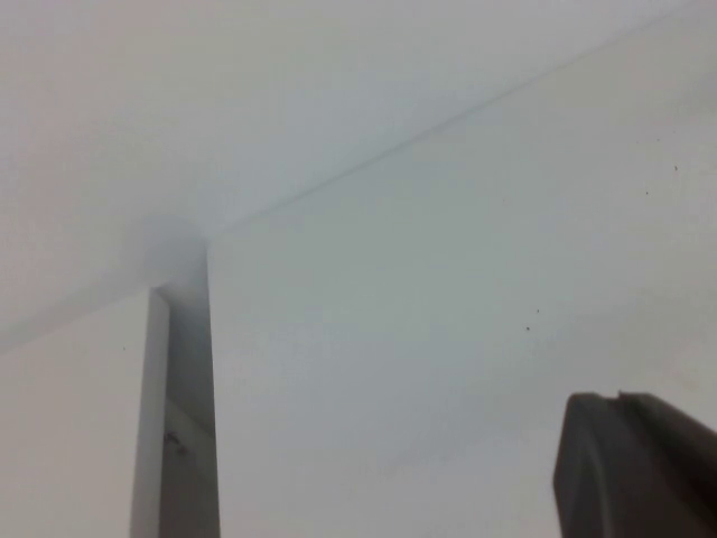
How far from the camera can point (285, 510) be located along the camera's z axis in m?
0.37

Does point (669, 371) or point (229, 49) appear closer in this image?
point (669, 371)

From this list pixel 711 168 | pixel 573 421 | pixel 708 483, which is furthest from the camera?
pixel 711 168

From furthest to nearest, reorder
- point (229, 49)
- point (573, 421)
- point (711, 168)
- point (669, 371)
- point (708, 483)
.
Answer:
point (229, 49)
point (711, 168)
point (669, 371)
point (573, 421)
point (708, 483)

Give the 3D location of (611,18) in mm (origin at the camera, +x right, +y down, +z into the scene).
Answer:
(208, -208, 548)

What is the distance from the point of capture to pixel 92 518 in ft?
1.38

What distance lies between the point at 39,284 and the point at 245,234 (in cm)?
19.3

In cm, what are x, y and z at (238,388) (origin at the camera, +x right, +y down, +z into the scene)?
(-7.5, 7.3, 44.8)

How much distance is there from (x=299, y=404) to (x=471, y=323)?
0.381ft

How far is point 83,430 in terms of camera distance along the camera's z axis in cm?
47.8

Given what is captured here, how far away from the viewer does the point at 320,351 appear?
44.2cm

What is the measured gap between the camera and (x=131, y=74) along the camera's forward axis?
0.51m

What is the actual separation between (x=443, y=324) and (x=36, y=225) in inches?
14.26

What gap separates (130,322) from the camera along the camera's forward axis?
0.55 meters

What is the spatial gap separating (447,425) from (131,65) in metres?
0.35

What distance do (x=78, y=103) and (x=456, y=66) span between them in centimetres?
29.7

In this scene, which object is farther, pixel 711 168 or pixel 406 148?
pixel 406 148

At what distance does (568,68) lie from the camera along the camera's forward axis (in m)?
0.55

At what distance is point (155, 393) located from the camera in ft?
1.67

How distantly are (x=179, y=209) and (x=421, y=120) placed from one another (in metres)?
0.22

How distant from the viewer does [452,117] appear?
573mm

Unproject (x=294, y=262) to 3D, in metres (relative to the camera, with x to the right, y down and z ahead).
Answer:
(-0.044, -0.012, 0.515)

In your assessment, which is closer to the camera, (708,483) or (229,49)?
(708,483)
